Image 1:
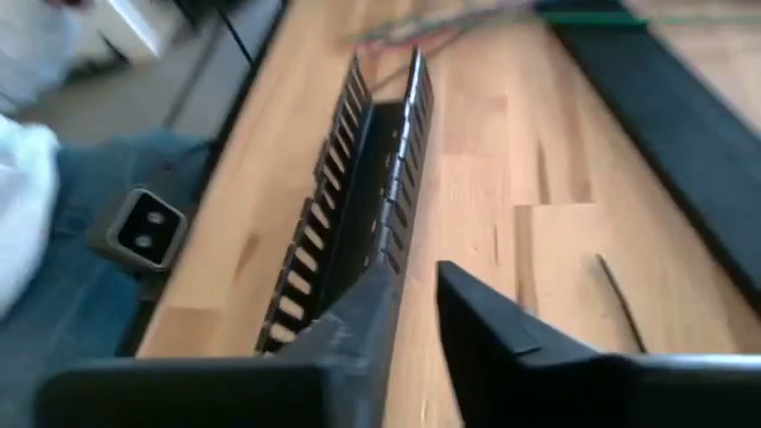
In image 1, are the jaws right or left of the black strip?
left
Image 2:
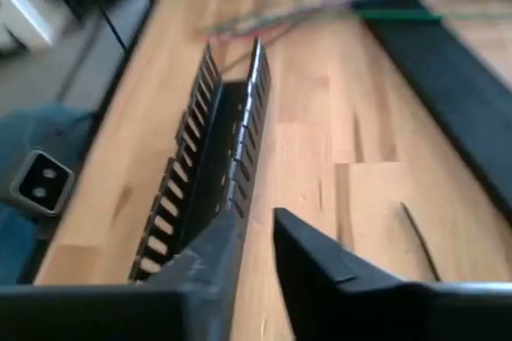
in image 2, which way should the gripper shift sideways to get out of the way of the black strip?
left
